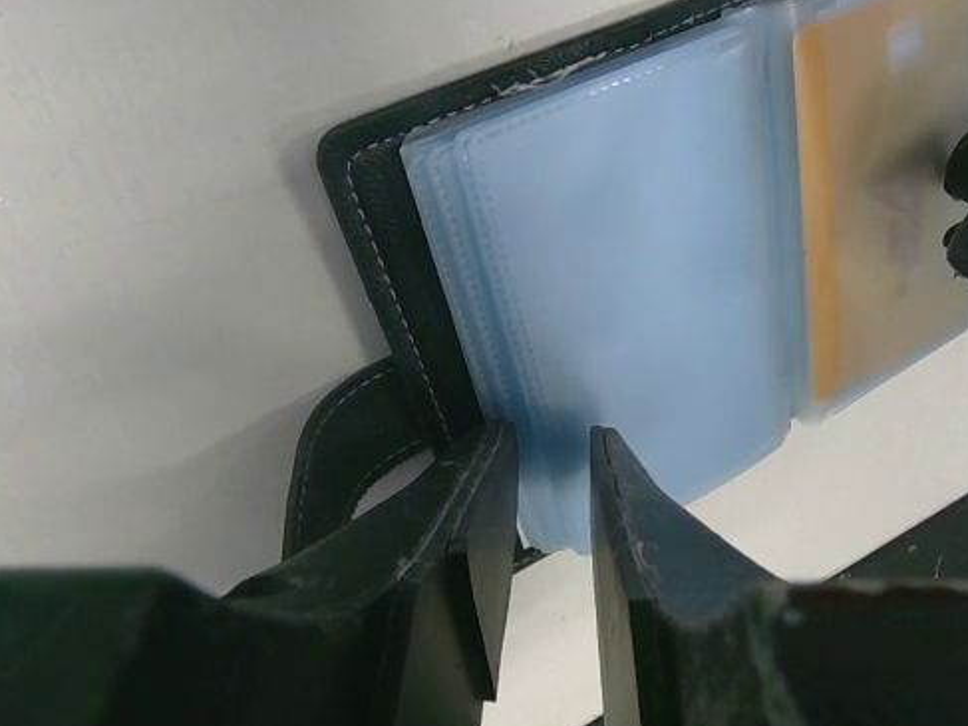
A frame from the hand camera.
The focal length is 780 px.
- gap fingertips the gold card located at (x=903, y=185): 3.6 inches.
